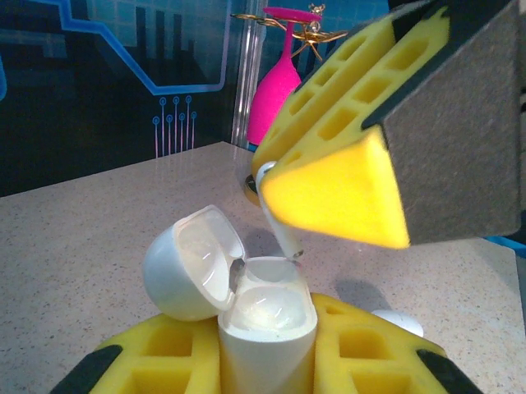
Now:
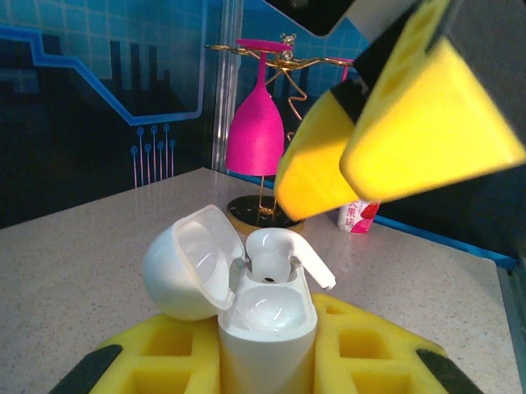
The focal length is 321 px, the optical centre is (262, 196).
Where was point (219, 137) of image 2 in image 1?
[240, 111]
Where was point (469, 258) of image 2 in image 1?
[488, 245]
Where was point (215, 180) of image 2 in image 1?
[234, 155]
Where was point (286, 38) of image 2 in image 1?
[314, 9]
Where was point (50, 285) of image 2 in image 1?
[75, 244]
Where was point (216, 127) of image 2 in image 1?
[238, 101]
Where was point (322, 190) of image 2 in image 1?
moved
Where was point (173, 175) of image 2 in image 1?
[193, 147]
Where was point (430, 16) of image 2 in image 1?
moved
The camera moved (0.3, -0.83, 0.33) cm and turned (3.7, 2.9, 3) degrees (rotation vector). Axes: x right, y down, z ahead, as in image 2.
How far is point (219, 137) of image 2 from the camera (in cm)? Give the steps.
In image 1: (240, 111)
Lens distortion: small
Corrected for the turn = (240, 111) rotated by (-3.7, -2.9, -3) degrees = (220, 134)
Parallax in y = 134 - 137 = -3 px, too small to triangulate
Estimated depth ≈ 88.9 cm
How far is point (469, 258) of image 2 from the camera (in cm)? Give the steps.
In image 1: (488, 245)
Lens distortion: small
Corrected for the turn = (488, 245) rotated by (-3.7, -2.9, -3) degrees = (469, 253)
Parallax in y = 253 - 258 = -5 px, too small to triangulate
Estimated depth ≈ 58.9 cm
